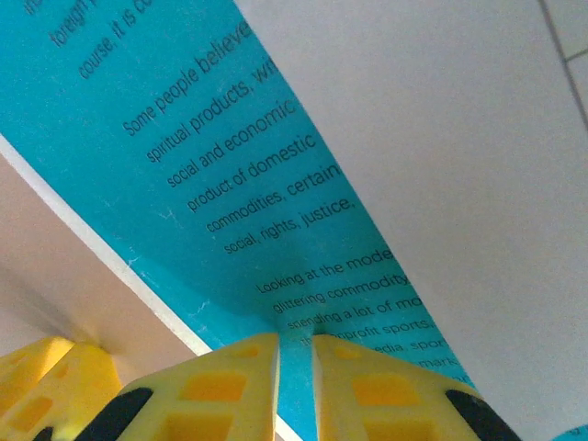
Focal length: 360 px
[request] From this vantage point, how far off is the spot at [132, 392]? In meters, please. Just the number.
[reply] 0.062
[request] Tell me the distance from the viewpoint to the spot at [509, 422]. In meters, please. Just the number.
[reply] 0.077
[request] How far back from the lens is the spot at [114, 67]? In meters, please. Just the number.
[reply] 0.063
